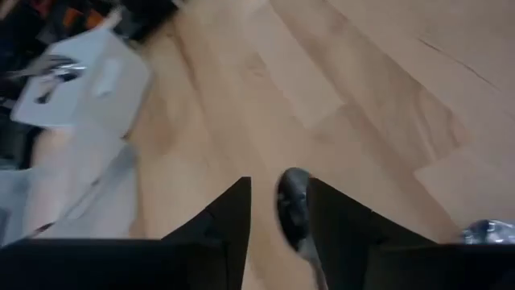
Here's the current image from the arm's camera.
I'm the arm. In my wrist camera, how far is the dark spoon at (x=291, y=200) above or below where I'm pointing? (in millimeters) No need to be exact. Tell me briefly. Looks like 47 mm down.
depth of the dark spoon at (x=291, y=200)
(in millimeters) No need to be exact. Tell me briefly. Estimated at 192 mm.
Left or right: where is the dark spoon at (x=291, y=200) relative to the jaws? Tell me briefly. Right, that's it.
